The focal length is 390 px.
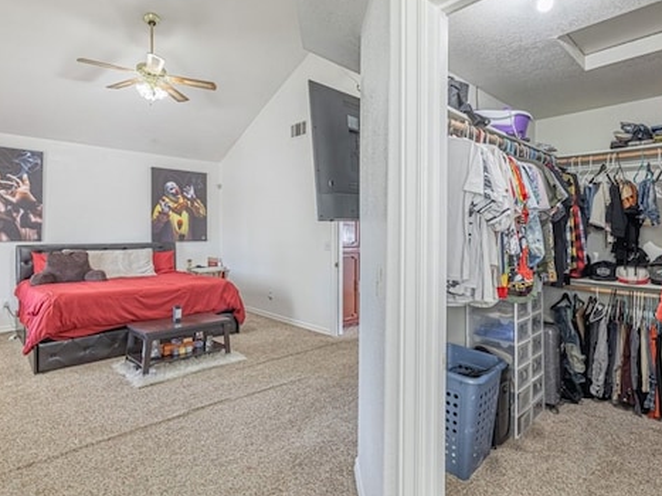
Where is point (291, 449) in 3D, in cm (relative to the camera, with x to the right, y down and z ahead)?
(-21, 114, 227)

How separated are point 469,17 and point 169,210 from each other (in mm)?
5301

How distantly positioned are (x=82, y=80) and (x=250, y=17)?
6.53ft

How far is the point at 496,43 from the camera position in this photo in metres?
2.19

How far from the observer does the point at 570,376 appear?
8.78 feet

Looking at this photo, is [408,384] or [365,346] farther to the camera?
[365,346]

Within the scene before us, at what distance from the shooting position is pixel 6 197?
493cm

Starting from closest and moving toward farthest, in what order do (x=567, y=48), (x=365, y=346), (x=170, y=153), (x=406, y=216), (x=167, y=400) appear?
(x=406, y=216) < (x=365, y=346) < (x=567, y=48) < (x=167, y=400) < (x=170, y=153)

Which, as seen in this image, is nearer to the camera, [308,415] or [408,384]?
[408,384]

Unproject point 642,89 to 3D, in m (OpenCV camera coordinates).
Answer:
(2.32, -1.18, 2.68)

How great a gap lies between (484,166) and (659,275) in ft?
5.80

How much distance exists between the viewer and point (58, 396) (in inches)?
121

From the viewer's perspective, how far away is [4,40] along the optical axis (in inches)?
147

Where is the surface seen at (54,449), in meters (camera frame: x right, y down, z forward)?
(-1.54, 1.13, 2.35)

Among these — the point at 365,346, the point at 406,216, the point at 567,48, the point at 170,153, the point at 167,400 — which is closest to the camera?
the point at 406,216

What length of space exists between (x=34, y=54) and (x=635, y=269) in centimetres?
554

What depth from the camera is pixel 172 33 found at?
390 centimetres

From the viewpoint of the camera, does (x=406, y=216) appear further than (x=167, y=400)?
No

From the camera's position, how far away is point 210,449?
2.31 meters

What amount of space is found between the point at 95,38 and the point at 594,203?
4.66m

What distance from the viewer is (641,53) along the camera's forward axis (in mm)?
2202

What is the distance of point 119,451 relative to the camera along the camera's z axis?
2313 millimetres

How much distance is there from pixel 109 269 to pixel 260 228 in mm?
1943
